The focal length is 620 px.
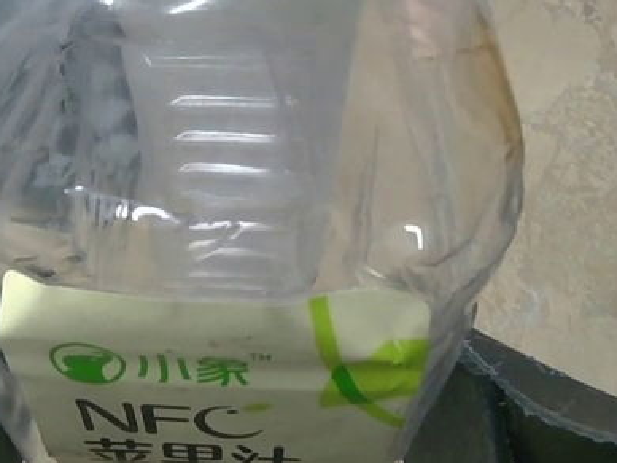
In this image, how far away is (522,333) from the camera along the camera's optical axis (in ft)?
1.33

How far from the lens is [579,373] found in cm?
38.9

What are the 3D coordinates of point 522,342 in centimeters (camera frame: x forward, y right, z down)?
(40.1, 13.1, 6.8)

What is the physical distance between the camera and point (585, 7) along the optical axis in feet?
1.95

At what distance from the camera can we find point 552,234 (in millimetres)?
446

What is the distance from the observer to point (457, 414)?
0.336 ft

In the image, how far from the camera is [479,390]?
0.09m

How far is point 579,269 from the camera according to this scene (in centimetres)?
43.0

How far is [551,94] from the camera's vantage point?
1.729 ft

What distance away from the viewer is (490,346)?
0.11 m
